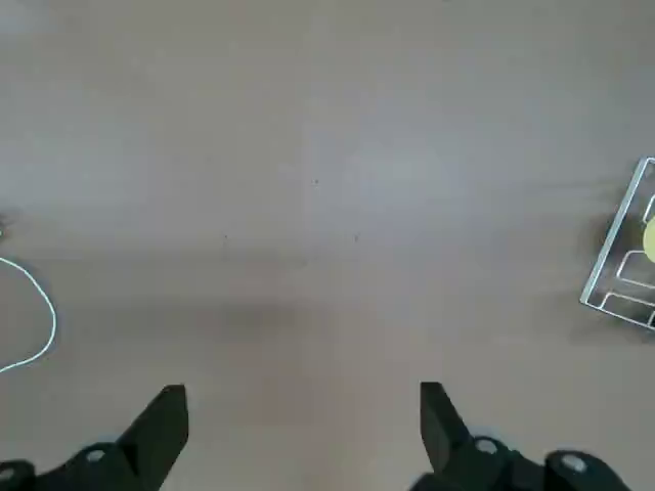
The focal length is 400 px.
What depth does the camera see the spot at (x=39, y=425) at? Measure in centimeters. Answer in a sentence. The spot at (x=39, y=425) lies at roughly 60.3cm from the camera.
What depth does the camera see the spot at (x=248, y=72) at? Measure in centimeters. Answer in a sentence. The spot at (x=248, y=72) lies at roughly 55.6cm from the camera.
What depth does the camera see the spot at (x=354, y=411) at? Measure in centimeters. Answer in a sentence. The spot at (x=354, y=411) lies at roughly 59.9cm from the camera.
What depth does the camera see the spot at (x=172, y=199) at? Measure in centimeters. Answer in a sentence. The spot at (x=172, y=199) lies at roughly 57.3cm from the camera.
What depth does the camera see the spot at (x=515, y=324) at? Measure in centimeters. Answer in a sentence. The spot at (x=515, y=324) lies at roughly 58.6cm from the camera.
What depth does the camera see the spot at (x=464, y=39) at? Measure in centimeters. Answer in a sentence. The spot at (x=464, y=39) lies at roughly 55.0cm from the camera.
